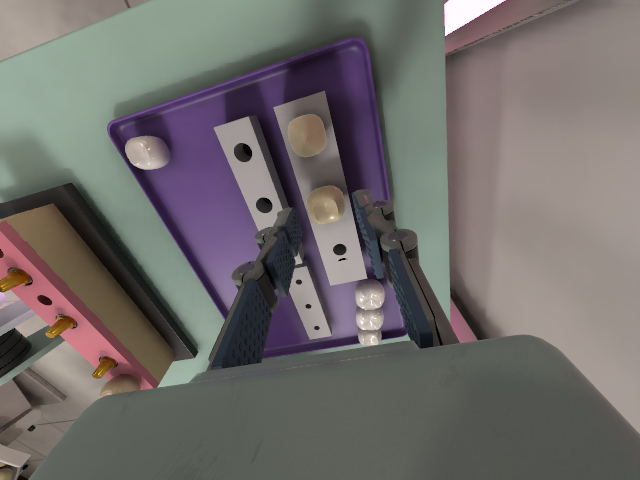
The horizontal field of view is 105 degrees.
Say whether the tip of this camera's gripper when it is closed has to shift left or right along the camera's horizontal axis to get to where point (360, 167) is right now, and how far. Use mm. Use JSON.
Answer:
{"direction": "right", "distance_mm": 36}

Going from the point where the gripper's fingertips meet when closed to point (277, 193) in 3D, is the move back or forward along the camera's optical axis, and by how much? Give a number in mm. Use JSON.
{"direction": "forward", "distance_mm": 61}

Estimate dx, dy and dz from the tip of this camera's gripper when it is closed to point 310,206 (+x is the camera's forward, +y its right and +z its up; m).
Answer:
(0.024, -0.012, 0.017)

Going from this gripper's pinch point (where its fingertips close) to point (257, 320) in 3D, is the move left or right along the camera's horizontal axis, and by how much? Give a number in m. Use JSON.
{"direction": "left", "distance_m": 0.031}

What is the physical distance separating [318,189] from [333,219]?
1.07 inches

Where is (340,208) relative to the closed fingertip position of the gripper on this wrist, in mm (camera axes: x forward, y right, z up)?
(23, 12, 15)

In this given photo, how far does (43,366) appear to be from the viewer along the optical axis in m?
1.828

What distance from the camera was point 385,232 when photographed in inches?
4.71

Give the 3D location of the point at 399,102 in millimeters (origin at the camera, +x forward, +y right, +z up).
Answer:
(218, 70, 122)

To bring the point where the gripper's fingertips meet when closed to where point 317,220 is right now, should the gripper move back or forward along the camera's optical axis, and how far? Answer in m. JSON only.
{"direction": "forward", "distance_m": 0.028}

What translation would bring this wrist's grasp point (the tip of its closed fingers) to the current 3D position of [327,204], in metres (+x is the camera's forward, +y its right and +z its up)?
(0.025, 0.002, 0.019)

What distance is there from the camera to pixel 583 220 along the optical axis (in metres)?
0.191

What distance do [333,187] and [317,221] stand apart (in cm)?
3.0

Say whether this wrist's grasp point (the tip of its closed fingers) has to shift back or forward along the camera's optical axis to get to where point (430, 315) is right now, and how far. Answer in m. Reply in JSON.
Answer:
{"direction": "back", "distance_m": 0.100}

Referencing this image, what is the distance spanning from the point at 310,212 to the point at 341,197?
27mm

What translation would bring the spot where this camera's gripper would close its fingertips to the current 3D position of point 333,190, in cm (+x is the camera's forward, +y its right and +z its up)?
(2.4, 0.6, 2.9)

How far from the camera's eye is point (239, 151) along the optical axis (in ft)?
0.742

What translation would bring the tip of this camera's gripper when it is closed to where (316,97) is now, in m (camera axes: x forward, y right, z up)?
(0.010, -0.007, 0.095)

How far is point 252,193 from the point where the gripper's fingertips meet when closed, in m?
0.097

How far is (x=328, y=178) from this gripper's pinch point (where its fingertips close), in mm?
58
